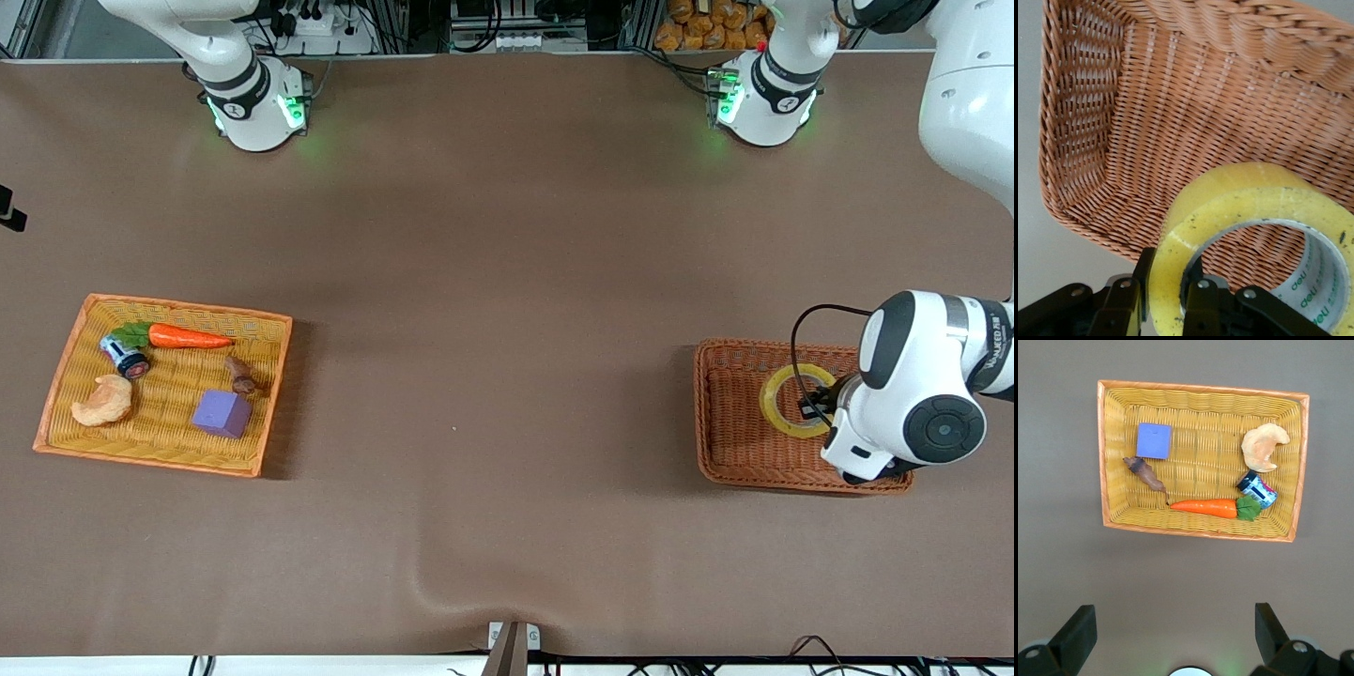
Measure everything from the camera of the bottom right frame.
The side-to-side move that centers the gripper on the yellow tray at (1108, 452) is 15.4 cm left.
In the gripper frame, the vertical correction needed to align with the yellow tray at (1108, 452) is 12.6 cm up.
To be level with the yellow tray at (1108, 452), the gripper must still advance 38.5 cm.
